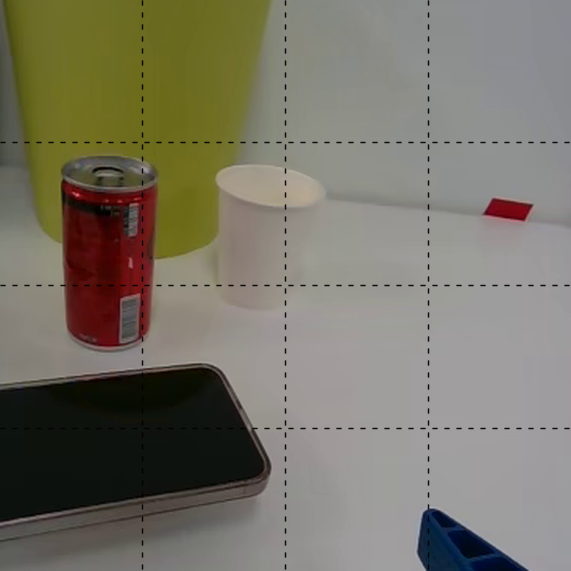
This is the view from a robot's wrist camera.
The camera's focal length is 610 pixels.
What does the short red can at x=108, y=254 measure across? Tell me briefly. roughly 51 millimetres
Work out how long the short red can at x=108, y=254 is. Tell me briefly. close to 111 millimetres
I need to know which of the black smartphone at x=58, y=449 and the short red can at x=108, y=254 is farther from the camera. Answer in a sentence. The short red can is further.
